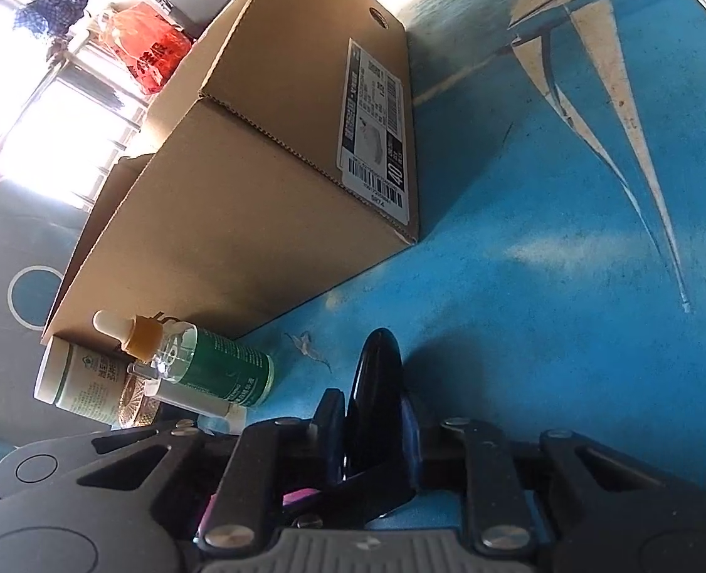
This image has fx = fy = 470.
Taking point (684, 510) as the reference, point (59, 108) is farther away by 1.510 meters.
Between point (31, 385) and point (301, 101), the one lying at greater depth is point (31, 385).
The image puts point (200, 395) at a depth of 0.269 meters.
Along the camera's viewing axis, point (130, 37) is 1.261 meters out.
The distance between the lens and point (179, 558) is 0.051 meters.
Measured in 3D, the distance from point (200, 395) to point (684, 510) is 0.261 meters.
